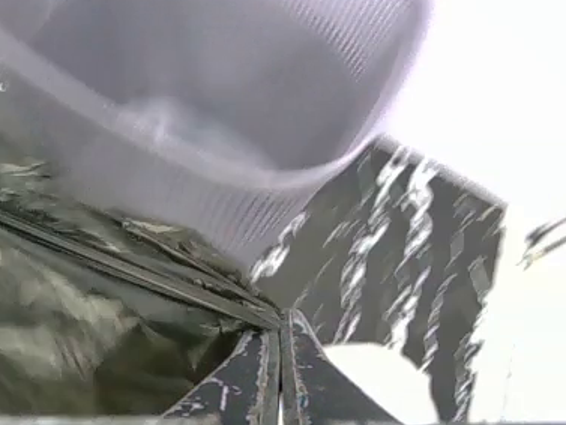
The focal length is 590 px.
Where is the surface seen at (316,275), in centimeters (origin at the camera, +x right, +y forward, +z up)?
(3.5, 61.9, -6.7)

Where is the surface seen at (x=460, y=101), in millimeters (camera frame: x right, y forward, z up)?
(188, 630, 118)

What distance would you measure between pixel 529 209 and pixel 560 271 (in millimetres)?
87

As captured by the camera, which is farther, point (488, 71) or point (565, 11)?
point (488, 71)

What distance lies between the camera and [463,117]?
25.51 inches

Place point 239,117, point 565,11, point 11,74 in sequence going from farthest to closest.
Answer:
point 239,117 → point 565,11 → point 11,74

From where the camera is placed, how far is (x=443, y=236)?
0.687 m

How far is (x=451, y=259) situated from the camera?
677 millimetres

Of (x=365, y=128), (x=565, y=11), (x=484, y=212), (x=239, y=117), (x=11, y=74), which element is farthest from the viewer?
(x=484, y=212)

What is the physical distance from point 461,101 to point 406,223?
0.485 ft

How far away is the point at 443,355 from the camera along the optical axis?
622 mm

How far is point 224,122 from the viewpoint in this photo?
65.4 centimetres

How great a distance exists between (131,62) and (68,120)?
289mm

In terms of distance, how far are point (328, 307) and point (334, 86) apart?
0.752ft

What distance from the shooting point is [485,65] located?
1.902ft

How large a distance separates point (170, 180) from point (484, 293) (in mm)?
465

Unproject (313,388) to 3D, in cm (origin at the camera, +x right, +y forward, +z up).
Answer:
(0.5, 9.0, -2.7)

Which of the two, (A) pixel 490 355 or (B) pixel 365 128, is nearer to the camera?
(B) pixel 365 128

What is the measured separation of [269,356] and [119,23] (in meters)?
0.472

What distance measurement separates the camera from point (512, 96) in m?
0.599

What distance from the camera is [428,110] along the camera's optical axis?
0.658 meters

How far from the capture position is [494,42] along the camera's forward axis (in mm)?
555

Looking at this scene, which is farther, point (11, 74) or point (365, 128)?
point (365, 128)
